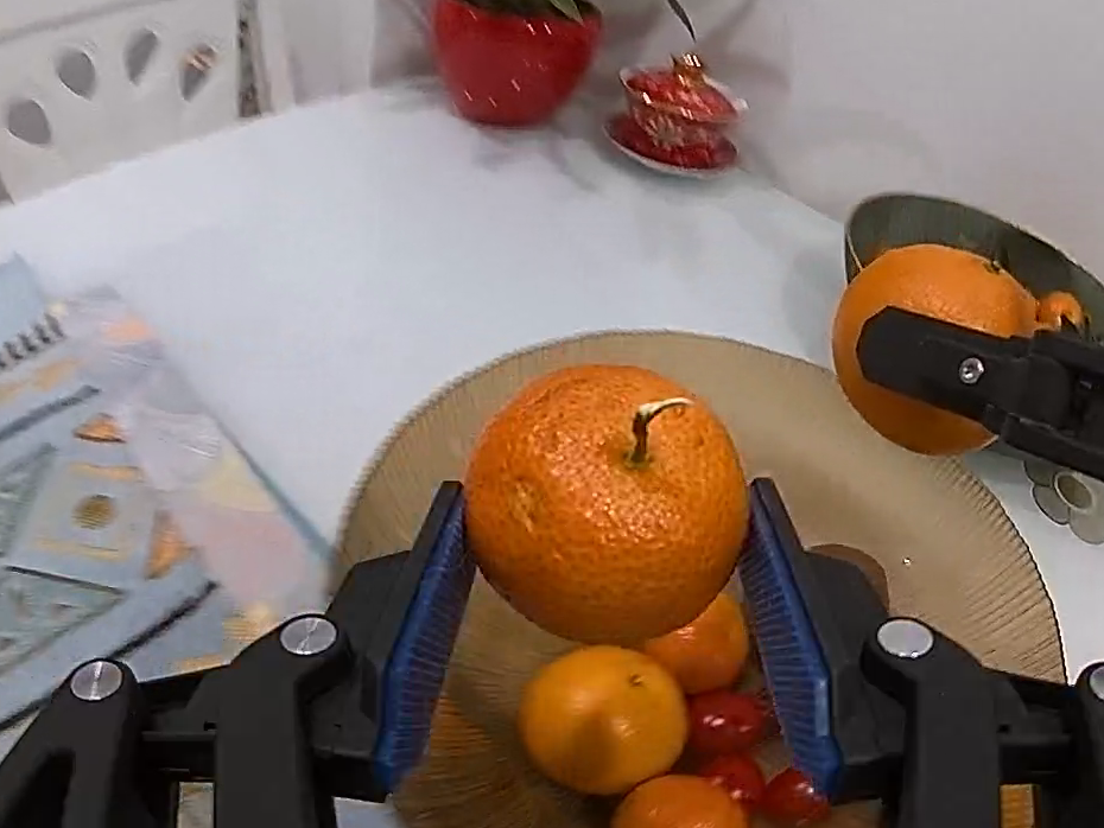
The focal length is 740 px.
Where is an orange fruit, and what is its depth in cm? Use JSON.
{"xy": [604, 492], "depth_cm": 10.0}
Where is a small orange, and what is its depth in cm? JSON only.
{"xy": [704, 654], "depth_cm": 24.9}
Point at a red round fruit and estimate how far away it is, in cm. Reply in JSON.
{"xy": [790, 797], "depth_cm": 21.1}
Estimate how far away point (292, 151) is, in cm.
54.7
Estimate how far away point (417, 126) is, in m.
0.621
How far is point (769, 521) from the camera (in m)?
0.107
